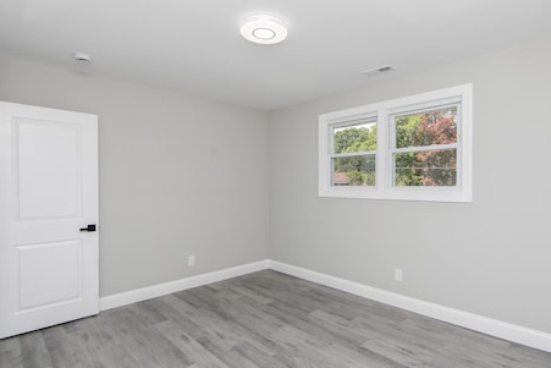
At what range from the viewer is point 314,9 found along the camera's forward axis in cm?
219

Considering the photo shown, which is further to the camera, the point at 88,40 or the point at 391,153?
the point at 391,153

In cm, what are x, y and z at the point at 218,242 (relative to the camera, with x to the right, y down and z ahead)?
(-78, 83, 459)

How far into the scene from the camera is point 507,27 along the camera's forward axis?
233cm

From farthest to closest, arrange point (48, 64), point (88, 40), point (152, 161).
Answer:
point (152, 161) > point (48, 64) > point (88, 40)

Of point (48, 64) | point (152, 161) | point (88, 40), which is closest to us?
point (88, 40)

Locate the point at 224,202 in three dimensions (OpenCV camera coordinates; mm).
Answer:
(-708, 267, 4668)

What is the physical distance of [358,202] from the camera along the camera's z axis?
12.7 ft

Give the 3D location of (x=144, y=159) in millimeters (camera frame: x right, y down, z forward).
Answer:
(-1528, -285, 3955)

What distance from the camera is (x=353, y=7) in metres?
2.16

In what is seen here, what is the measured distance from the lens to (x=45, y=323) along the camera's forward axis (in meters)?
3.17

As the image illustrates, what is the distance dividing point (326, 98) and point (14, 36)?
317cm

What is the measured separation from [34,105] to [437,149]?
396 cm

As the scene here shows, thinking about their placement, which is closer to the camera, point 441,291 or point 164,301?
point 441,291

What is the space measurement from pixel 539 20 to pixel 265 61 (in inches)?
86.4

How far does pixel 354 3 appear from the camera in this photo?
2099mm

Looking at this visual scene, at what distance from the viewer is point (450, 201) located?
3028 mm

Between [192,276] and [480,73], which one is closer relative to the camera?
[480,73]

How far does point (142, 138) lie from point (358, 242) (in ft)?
9.41

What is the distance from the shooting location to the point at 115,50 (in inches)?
116

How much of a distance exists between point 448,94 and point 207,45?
2300 millimetres

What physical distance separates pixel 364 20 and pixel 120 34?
1891 millimetres

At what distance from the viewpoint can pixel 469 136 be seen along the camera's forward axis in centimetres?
290
